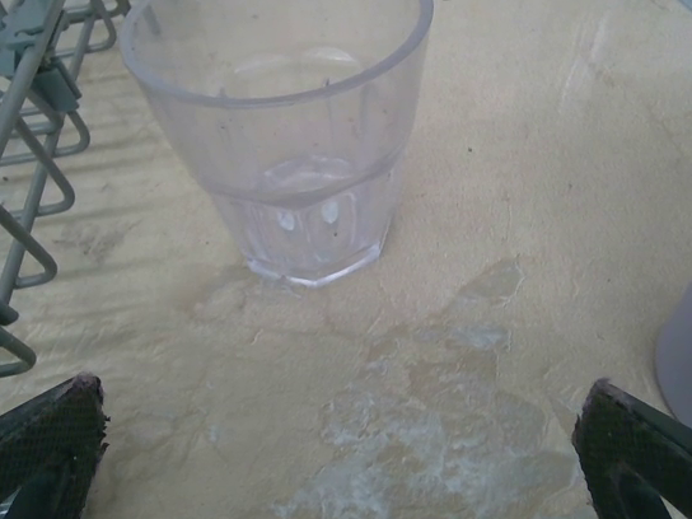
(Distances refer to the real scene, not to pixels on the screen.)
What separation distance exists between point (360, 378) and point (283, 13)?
125mm

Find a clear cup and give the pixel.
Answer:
[281,115]

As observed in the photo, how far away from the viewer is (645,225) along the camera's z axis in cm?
19.3

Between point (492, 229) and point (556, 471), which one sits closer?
point (556, 471)

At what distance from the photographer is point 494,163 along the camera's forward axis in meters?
0.217

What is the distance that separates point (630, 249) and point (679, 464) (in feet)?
0.447

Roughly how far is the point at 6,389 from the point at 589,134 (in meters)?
0.253

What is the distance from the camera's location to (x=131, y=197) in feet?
0.711

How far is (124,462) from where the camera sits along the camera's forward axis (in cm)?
15.3

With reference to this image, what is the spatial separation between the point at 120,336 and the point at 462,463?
4.81 inches

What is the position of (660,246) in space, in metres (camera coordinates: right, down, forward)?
(0.117, -0.005, 0.187)

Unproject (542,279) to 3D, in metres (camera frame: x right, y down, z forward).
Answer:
(0.071, 0.007, 0.182)

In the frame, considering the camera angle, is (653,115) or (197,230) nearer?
(197,230)

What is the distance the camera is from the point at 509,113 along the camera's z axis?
235mm

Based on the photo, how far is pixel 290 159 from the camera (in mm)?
124

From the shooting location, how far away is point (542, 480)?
0.473 ft

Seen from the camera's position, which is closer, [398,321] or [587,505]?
[587,505]

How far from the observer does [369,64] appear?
6.80 inches
